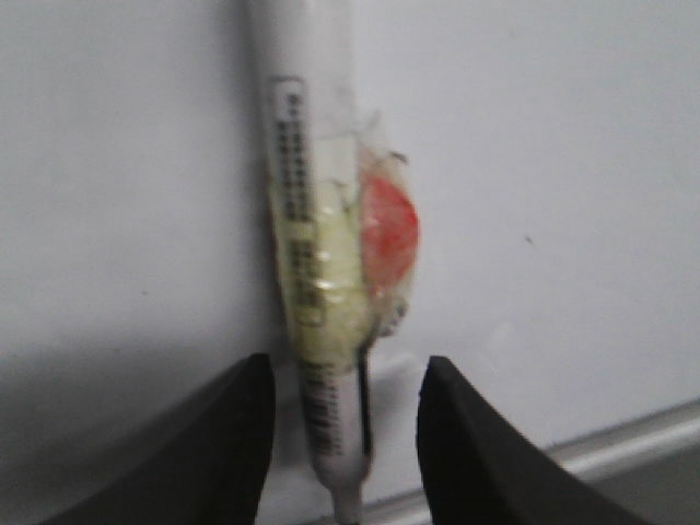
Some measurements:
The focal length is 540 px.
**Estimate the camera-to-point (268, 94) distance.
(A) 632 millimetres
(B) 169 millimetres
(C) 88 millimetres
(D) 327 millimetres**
(C) 88 millimetres

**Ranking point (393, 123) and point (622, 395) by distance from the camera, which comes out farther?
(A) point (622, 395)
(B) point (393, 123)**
(A) point (622, 395)

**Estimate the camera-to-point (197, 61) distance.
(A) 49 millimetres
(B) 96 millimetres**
(B) 96 millimetres

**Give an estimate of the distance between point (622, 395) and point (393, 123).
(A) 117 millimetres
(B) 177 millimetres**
(A) 117 millimetres

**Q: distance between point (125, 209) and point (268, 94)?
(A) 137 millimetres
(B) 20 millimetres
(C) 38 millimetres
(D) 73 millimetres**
(C) 38 millimetres

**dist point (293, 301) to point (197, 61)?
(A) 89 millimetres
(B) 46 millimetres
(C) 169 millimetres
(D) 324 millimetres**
(B) 46 millimetres

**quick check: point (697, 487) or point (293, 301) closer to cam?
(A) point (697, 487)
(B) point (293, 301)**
(B) point (293, 301)

